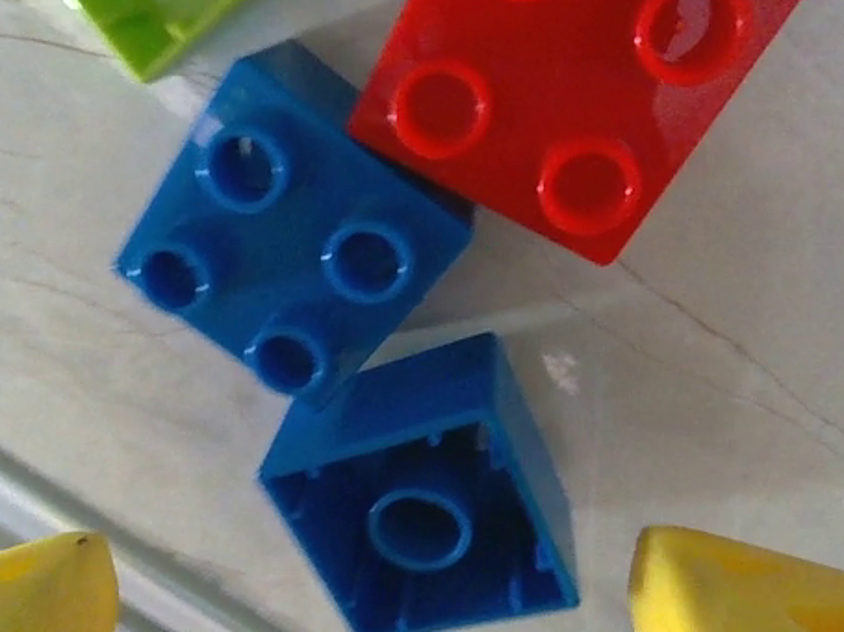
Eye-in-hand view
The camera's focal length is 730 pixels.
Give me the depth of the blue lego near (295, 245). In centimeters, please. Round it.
Close to 8 centimeters.

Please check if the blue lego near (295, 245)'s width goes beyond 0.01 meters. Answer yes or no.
yes

